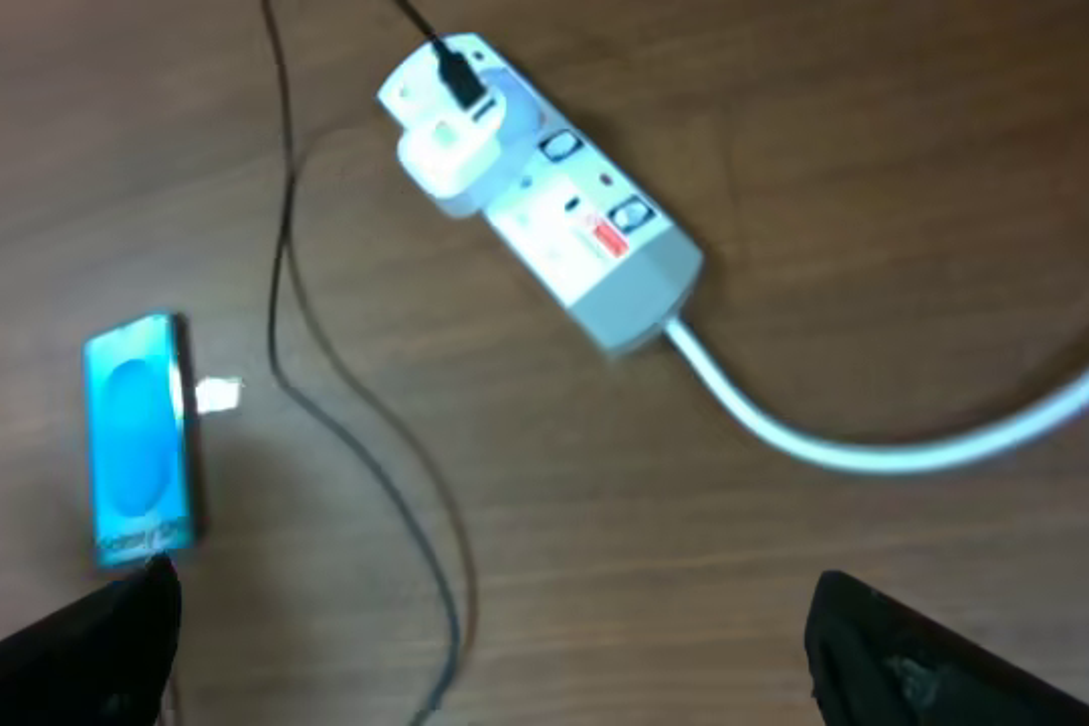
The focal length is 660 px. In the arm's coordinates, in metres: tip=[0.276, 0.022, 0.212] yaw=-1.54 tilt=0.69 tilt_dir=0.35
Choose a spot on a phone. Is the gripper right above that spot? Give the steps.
Phone: at (148, 523)
Spot straight below the gripper: (616, 535)
Error right in the image: about -0.263 m
Error up in the image: about 0.001 m
Image right, in the arm's axes = (cos(yaw), sin(yaw)) = (cos(-1.54), sin(-1.54)) = (0.031, -1.000)
Image up, in the arm's axes = (-sin(yaw), cos(yaw)) = (1.000, 0.031)
Move = error right * image right + error up * image up = -0.263 * (0.031, -1.000) + 0.001 * (1.000, 0.031) = (-0.007, 0.263) m
New position = tip + move = (0.276, 0.022) + (-0.007, 0.263) = (0.269, 0.285) m
Length of the move = sqrt((-0.007)^2 + 0.263^2) = 0.263 m
Lined up (within 0.02 m)? 0.263 >= 0.02, so no
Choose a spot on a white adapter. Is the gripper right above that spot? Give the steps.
White adapter: at (497, 158)
Spot straight below the gripper: (616, 535)
Error right in the image: about -0.047 m
Error up in the image: about 0.175 m
Image right, in the arm's axes = (cos(yaw), sin(yaw)) = (cos(-1.54), sin(-1.54)) = (0.031, -1.000)
Image up, in the arm's axes = (-sin(yaw), cos(yaw)) = (1.000, 0.031)
Move = error right * image right + error up * image up = -0.047 * (0.031, -1.000) + 0.175 * (1.000, 0.031) = (0.174, 0.052) m
New position = tip + move = (0.276, 0.022) + (0.174, 0.052) = (0.450, 0.074) m
Length of the move = sqrt(0.174^2 + 0.052^2) = 0.182 m
Lined up (within 0.02 m)? 0.182 >= 0.02, so no
